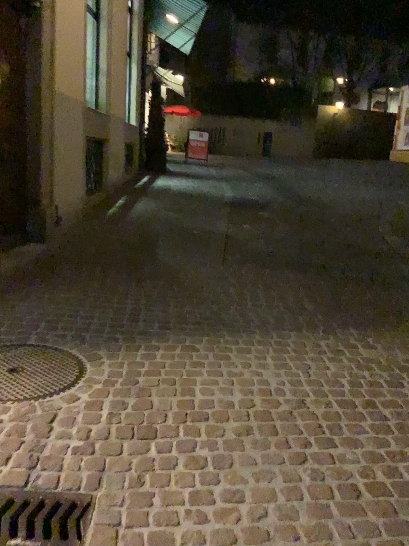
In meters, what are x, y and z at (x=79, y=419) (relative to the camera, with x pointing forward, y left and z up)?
(2.54, 0.56, -0.66)

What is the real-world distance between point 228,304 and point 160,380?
4.08 ft

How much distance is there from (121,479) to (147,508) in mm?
195

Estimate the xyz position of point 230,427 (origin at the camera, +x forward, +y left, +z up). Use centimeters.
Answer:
(252, -12, -69)

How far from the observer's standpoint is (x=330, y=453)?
2.34 m

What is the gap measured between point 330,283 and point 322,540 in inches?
118

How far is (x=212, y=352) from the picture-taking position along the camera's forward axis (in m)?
3.29

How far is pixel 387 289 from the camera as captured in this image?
4622 millimetres

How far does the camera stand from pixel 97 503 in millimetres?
2028

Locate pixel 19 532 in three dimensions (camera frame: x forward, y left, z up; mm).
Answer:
(1897, 612, -857)

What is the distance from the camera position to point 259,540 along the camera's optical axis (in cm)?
187

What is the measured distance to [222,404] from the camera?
8.91ft

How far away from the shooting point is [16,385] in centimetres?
282

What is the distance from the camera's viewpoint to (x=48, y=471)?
7.17 ft

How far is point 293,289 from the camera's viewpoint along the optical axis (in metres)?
4.49

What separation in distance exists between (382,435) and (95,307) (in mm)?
2171

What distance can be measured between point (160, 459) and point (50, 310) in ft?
6.03
